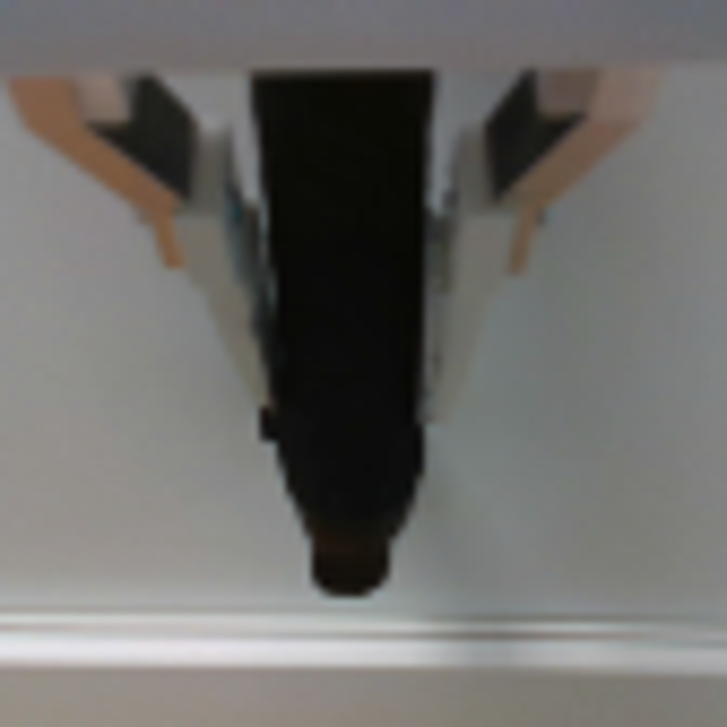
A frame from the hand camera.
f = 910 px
Operator: Estimate how far from the lens the spot at x=116, y=480 is. Tell me briefly.
Robot: The depth is 0.308m.
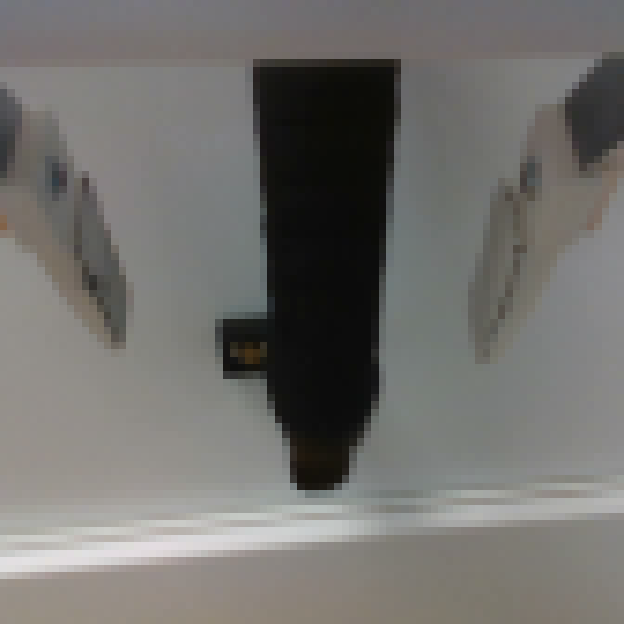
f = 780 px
Operator: Estimate how far from the lens the spot at x=11, y=330 is. Tell me briefly.
Robot: The depth is 0.292m.
